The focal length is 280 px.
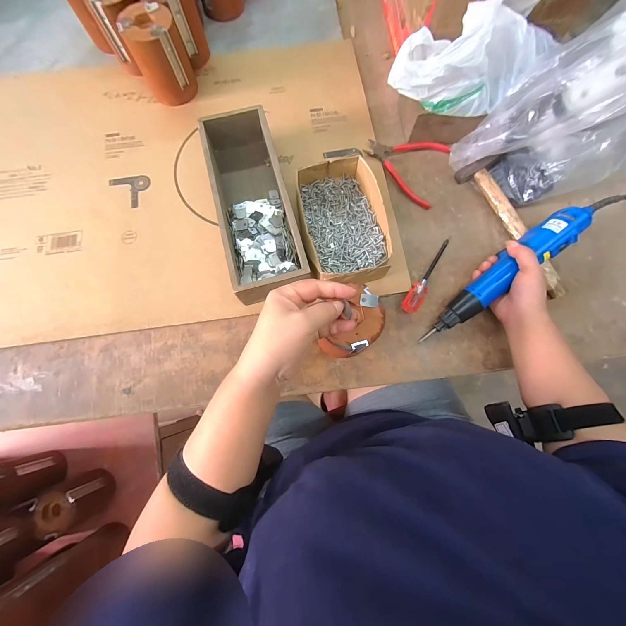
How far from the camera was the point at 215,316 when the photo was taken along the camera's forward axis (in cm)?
40.6

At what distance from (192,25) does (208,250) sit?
1.249 ft

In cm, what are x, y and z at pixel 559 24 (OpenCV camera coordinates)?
(36.1, -42.3, 41.5)

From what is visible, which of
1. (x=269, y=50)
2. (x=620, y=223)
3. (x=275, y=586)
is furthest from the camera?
(x=269, y=50)

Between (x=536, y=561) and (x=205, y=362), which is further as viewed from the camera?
(x=205, y=362)

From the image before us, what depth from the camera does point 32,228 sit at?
43.4 centimetres

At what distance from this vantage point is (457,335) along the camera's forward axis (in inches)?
16.21

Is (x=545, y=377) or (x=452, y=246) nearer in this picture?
(x=545, y=377)

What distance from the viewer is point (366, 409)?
461 millimetres

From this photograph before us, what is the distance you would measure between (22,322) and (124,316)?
0.456 feet

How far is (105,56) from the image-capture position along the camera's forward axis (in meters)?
0.519

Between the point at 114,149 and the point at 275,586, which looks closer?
the point at 275,586

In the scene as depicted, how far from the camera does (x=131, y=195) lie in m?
0.452

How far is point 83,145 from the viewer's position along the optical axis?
47.1 centimetres

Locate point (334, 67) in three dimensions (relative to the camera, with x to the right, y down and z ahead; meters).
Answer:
(0.040, -0.450, 0.519)

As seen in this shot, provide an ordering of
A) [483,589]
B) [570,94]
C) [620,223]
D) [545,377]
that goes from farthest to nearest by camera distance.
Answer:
1. [620,223]
2. [570,94]
3. [545,377]
4. [483,589]

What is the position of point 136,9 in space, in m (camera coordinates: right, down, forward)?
(-0.258, -0.443, 0.414)

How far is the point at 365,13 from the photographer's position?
56.7 centimetres

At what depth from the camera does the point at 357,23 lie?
0.564m

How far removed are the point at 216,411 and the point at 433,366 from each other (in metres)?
0.302

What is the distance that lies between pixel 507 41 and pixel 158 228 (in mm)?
540

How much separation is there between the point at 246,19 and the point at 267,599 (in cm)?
83.2

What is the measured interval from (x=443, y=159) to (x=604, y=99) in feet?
0.621
